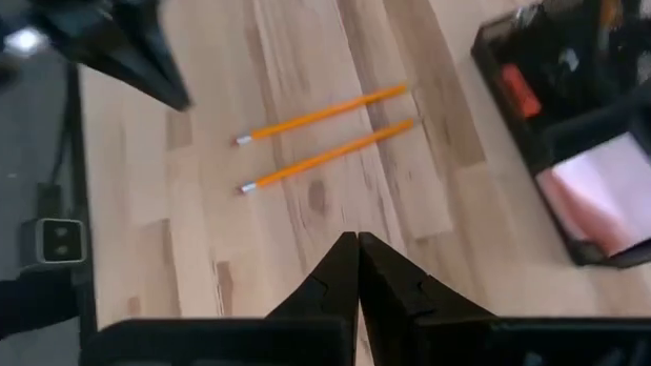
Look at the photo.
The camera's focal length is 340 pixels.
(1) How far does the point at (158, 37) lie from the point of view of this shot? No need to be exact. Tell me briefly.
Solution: Estimated at 20 cm.
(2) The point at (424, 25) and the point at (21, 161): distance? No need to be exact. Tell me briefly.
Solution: It's about 46 cm.
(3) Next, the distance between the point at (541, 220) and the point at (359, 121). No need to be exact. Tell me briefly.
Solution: My estimate is 18 cm.
